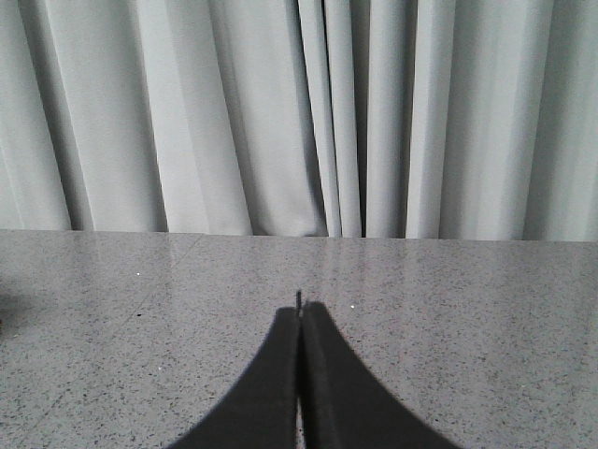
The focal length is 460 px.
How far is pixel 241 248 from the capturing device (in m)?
0.626

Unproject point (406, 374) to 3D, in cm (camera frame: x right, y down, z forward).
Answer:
(8.5, 12.9, 37.3)

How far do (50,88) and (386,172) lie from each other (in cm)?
51.0

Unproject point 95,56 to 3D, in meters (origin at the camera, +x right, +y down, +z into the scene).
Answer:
(-0.280, -0.214, 0.625)

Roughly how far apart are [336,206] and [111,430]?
16.55 inches

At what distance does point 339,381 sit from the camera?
78mm

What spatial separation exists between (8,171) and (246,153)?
0.351m

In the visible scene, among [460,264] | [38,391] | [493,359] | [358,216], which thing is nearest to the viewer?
[38,391]

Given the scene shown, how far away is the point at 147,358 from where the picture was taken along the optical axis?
0.400 metres

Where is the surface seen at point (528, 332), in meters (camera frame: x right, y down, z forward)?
(0.209, 0.109, 0.428)

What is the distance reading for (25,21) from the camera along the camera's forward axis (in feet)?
2.105

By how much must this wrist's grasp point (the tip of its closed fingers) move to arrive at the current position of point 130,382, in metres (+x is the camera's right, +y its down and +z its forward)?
(-0.139, 0.103, 0.254)

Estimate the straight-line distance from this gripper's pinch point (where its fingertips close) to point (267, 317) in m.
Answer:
0.351

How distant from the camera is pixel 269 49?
0.622 metres

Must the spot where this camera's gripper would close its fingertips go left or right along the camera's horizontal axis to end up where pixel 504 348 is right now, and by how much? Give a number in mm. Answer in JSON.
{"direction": "right", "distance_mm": 176}

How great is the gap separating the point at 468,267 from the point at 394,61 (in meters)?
0.283

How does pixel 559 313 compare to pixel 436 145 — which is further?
pixel 436 145

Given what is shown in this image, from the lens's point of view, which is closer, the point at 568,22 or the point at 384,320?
the point at 384,320

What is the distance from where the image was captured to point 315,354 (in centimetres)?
8.8

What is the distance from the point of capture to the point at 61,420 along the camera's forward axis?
0.332 metres

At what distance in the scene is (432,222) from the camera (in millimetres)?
659

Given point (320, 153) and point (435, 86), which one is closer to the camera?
point (435, 86)

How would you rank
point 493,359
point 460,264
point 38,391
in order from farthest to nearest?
1. point 460,264
2. point 493,359
3. point 38,391

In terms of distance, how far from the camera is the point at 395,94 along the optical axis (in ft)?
2.037

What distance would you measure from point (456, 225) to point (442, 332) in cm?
28.6

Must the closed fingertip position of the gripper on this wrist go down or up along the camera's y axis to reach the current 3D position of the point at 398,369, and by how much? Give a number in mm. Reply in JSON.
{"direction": "down", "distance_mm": 95}

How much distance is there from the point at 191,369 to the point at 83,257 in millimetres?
307
